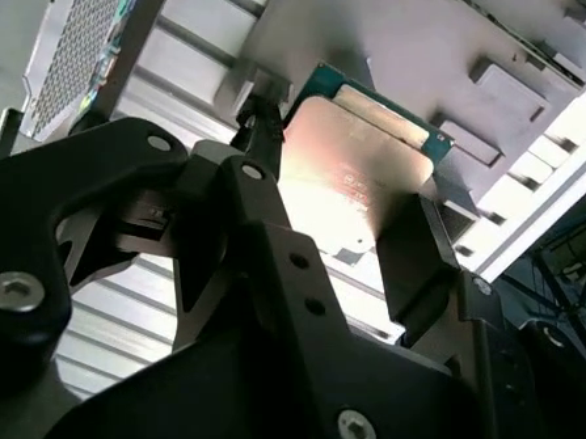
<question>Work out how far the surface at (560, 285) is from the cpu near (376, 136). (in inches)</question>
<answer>48.8 inches</answer>
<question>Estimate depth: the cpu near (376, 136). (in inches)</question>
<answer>5.8 inches</answer>
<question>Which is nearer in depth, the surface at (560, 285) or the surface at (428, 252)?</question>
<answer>the surface at (428, 252)</answer>
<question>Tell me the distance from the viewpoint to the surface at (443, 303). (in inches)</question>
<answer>4.9 inches</answer>
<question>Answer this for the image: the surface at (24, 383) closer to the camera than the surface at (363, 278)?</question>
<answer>yes</answer>
